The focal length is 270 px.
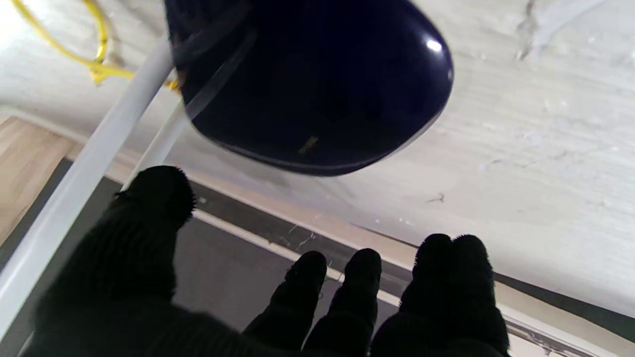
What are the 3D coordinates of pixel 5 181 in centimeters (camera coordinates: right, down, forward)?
(-62.0, 0.2, 52.9)

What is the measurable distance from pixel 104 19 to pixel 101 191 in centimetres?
47.4

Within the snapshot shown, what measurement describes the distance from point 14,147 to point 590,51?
86.3cm

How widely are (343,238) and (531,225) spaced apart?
0.280 metres

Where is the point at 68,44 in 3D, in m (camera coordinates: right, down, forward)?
(-0.205, -0.112, 0.219)

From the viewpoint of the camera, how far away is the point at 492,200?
0.713 ft

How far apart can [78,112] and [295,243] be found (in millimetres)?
379

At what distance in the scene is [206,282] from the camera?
453 mm

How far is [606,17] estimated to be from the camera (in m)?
0.087

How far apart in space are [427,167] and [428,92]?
0.090 metres

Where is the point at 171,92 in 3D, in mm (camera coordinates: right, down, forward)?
(-128, -78, 238)

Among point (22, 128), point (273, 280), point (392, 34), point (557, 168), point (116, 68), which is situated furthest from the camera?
point (22, 128)

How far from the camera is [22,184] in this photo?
0.533 m

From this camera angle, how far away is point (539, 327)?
42.6 cm

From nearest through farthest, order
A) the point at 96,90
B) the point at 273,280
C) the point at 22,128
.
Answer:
the point at 96,90, the point at 273,280, the point at 22,128

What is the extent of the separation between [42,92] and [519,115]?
20.76 inches

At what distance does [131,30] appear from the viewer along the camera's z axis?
176mm

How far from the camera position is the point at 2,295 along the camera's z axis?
0.352 feet

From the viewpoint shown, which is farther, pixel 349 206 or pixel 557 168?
pixel 349 206

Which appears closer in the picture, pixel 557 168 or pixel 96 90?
pixel 557 168

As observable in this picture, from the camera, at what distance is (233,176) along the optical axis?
0.414 meters

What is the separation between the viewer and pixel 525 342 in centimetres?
41.8

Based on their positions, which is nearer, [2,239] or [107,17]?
[107,17]
